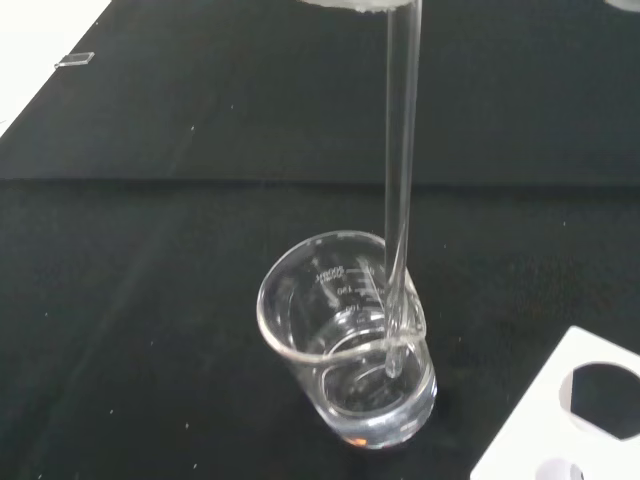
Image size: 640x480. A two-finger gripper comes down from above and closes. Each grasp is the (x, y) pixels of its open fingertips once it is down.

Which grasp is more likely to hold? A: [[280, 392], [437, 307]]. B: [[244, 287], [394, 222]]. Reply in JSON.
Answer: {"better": "A", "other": "slips"}

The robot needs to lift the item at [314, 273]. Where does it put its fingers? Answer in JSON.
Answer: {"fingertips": [[256, 365], [435, 285]]}

